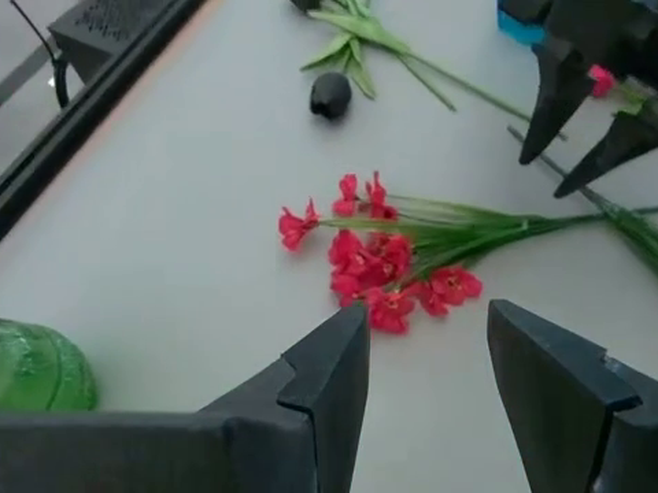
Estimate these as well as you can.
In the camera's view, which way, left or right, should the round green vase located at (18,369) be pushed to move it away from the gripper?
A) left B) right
A) left

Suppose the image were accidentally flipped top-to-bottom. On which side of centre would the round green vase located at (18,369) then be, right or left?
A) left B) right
A) left

